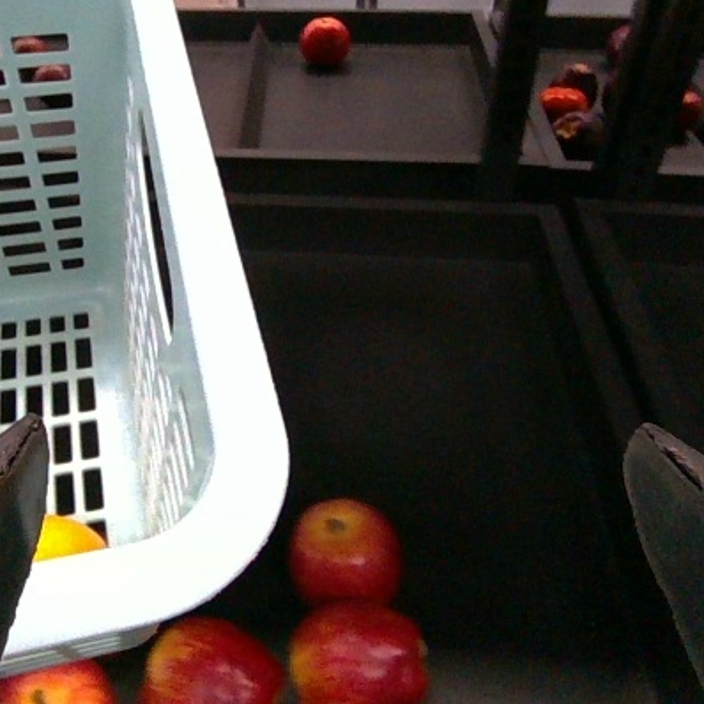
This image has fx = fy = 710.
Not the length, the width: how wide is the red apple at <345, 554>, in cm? about 6.0 cm
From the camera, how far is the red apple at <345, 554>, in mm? about 441 mm
